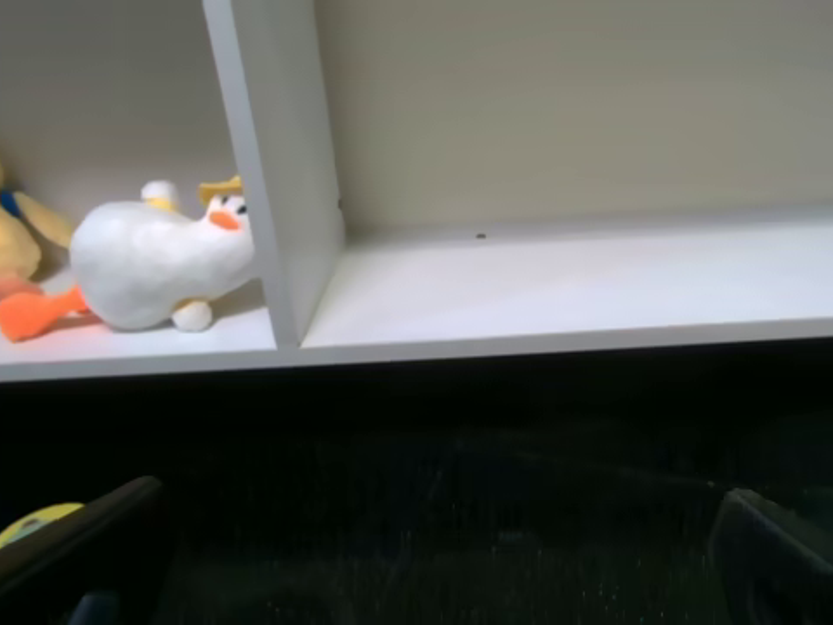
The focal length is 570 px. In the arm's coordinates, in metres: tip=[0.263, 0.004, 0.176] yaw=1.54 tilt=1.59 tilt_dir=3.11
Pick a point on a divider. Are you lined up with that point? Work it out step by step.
Divider: at (282, 174)
Going straight down, the gripper lands: below the picture
Error right in the picture ~ -0.091 m
Error up in the picture ~ 0.232 m
Picture right, in the arm's axes = (cos(yaw), sin(yaw)) = (cos(1.54), sin(1.54)) = (0.031, 1.000)
Picture up, in the arm's axes = (-sin(yaw), cos(yaw)) = (-1.000, 0.031)
Move = error right * picture right + error up * picture up = -0.091 * (0.031, 1.000) + 0.232 * (-1.000, 0.031) = (-0.235, -0.084) m
Goal = tip + move = (0.263, 0.004) + (-0.235, -0.084) = (0.028, -0.080) m
Length of the move = sqrt((-0.235)**2 + (-0.084)**2) = 0.250 m
Lined up (within 0.02 m)? 0.250 >= 0.02, so no
